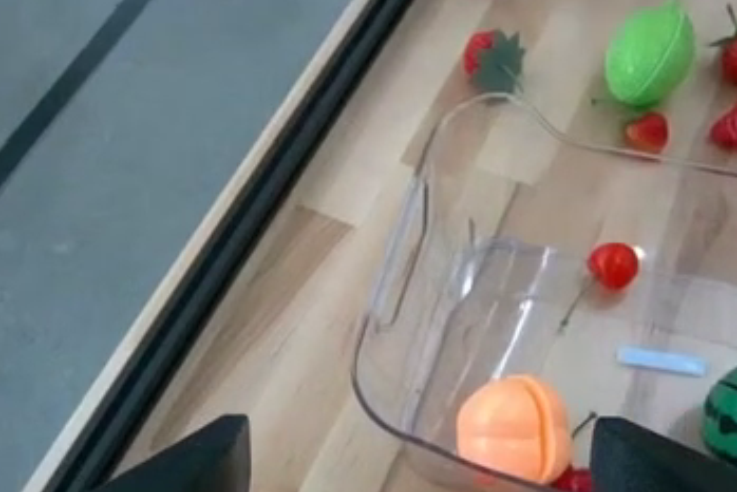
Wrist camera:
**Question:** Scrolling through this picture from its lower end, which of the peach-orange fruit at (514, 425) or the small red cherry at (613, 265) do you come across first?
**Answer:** the peach-orange fruit

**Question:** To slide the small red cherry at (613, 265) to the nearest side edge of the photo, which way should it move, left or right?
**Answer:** right

